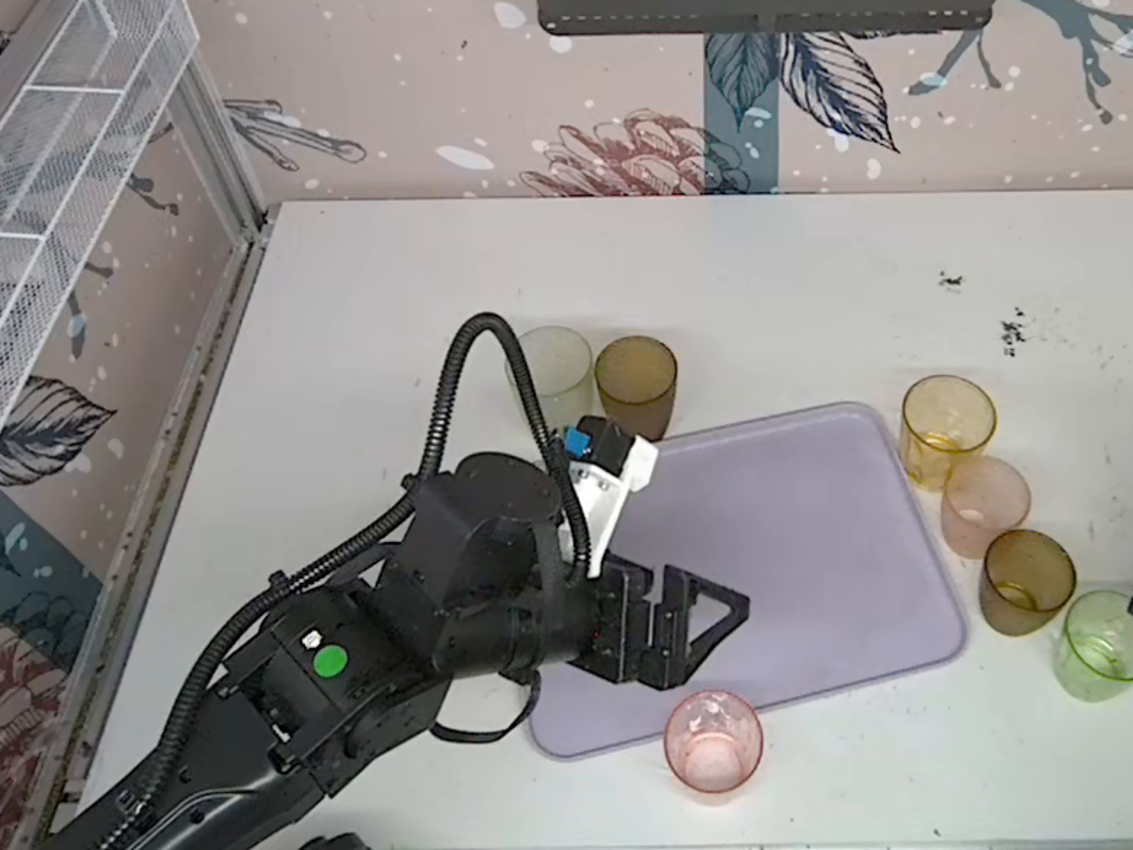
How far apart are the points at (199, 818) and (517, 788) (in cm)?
42.5
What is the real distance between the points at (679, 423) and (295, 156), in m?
0.56
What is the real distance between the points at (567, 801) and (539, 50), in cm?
72.1
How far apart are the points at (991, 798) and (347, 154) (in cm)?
92.5
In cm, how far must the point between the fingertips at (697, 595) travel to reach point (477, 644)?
18.2
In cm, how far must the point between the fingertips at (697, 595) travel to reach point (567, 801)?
26.3
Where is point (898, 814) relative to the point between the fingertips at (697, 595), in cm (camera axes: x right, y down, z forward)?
15.3, 19.9, 11.0
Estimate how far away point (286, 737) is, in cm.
47.5
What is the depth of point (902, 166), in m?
1.24
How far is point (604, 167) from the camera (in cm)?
123.4
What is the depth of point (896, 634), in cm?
89.6
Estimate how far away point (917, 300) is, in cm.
113.5
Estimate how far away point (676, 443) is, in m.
1.02
